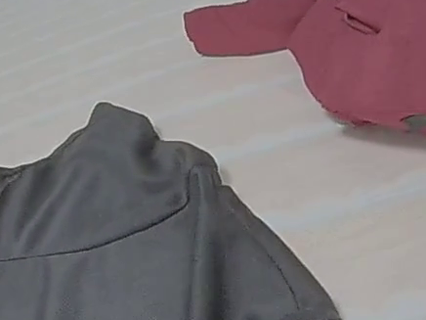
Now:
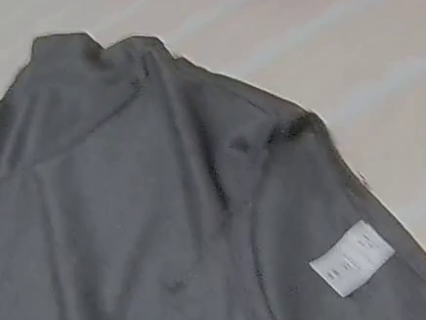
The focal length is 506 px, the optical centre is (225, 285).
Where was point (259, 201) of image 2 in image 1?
out of view
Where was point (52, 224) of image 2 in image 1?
out of view
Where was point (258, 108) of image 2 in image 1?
[288, 285]
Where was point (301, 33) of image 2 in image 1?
[366, 199]
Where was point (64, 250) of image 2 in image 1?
out of view
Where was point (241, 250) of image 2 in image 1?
out of view
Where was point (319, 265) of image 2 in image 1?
out of view
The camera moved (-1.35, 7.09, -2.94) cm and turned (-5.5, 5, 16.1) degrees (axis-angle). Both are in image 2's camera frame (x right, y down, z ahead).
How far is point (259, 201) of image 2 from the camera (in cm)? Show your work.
In image 1: out of view, so can't triangulate
Depth by eye ~ 25.1 cm
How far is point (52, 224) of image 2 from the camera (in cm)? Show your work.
In image 1: out of view, so can't triangulate
Depth by eye ~ 29.6 cm
